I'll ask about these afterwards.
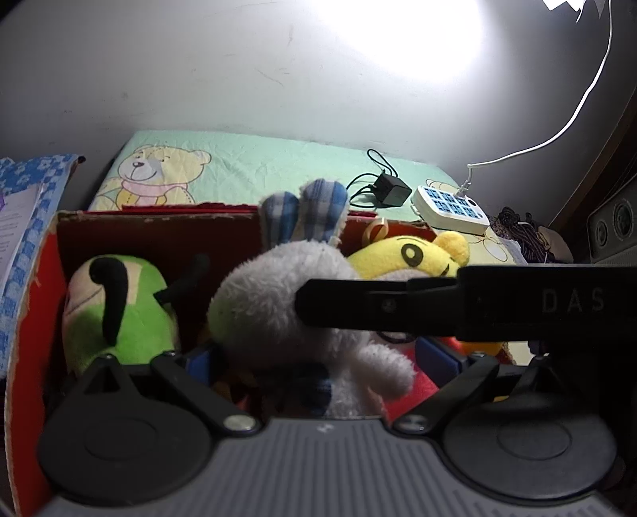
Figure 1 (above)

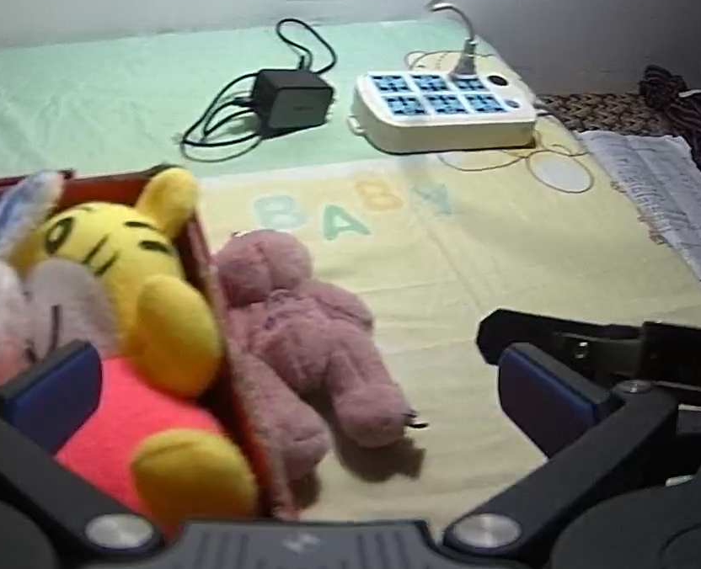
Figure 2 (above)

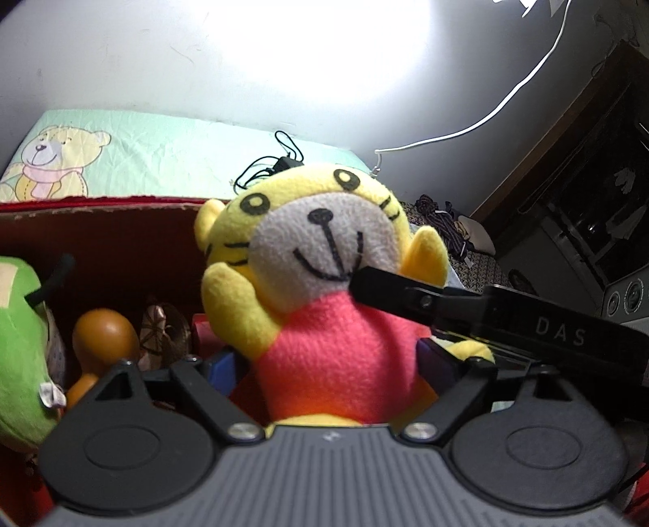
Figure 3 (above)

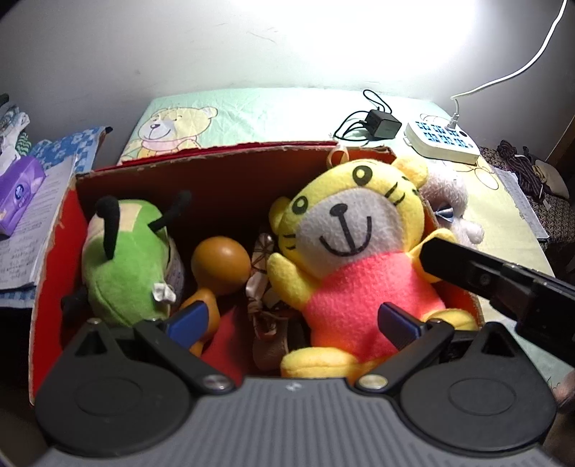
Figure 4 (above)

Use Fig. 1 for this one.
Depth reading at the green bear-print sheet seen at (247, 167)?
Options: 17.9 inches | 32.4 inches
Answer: 17.9 inches
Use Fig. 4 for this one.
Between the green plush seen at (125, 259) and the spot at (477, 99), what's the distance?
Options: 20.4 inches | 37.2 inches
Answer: 37.2 inches
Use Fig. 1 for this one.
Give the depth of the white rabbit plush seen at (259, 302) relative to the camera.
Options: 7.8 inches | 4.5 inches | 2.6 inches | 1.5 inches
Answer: 4.5 inches
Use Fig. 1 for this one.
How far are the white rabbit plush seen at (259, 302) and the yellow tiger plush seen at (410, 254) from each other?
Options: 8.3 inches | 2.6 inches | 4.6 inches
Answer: 4.6 inches
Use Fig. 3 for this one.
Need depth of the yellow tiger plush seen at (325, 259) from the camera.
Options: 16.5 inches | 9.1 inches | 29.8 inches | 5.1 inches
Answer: 5.1 inches
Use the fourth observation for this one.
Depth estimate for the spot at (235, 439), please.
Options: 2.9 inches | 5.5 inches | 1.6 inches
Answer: 1.6 inches
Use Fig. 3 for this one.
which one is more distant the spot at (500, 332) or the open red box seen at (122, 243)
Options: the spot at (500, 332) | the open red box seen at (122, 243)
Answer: the open red box seen at (122, 243)
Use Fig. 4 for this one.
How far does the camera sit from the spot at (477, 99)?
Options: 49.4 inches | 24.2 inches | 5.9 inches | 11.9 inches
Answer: 24.2 inches
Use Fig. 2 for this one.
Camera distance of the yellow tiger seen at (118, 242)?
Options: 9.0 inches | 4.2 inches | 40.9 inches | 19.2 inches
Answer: 9.0 inches
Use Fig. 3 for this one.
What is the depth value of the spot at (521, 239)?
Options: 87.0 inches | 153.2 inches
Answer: 87.0 inches
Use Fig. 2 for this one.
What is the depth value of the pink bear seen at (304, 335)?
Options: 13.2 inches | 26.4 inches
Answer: 13.2 inches
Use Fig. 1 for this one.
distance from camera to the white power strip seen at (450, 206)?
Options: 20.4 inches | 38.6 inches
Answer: 20.4 inches
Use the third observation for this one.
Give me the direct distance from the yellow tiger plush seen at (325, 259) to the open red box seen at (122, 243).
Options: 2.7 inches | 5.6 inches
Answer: 5.6 inches
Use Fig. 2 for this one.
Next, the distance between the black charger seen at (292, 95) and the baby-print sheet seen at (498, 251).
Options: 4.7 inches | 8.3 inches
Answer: 8.3 inches
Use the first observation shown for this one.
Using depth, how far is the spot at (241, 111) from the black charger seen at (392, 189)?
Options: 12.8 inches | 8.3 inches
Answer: 12.8 inches
